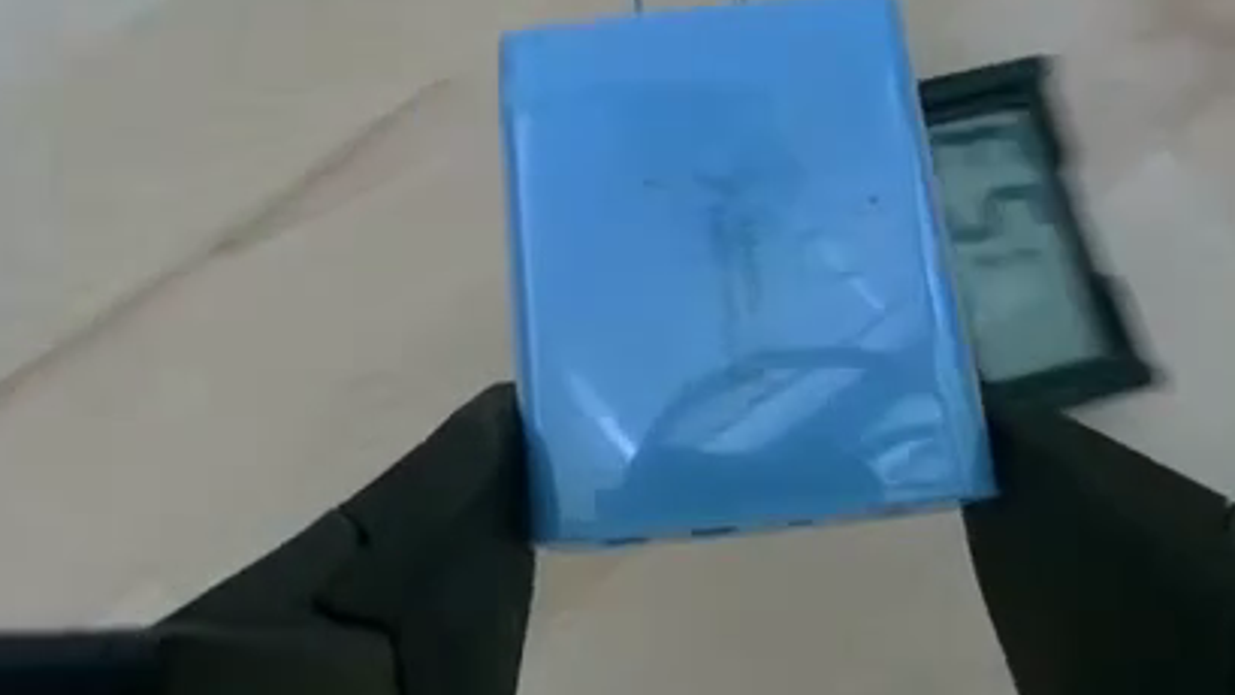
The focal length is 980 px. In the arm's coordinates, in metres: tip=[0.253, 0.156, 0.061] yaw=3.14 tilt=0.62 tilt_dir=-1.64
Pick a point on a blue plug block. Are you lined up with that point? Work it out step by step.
Blue plug block: at (735, 267)
Going straight down, the gripper lands at: (741, 416)
Offset right in the picture ≈ -0.003 m
Offset up in the picture ≈ 0.013 m
Picture right, in the arm's axes = (cos(yaw), sin(yaw)) = (cos(3.14), sin(3.14)) = (-1.000, 0.002)
Picture up, in the arm's axes = (-sin(yaw), cos(yaw)) = (-0.002, -1.000)
Move = offset right · picture right + offset up · picture up = -0.003 · (-1.000, 0.002) + 0.013 · (-0.002, -1.000) = (0.003, -0.013) m
Target = tip + move = (0.253, 0.156) + (0.003, -0.013) = (0.256, 0.143) m
Length of the move = √(0.003² + (-0.013)²) = 0.013 m
Lined up (within 0.02 m)? 0.013 < 0.02, so yes
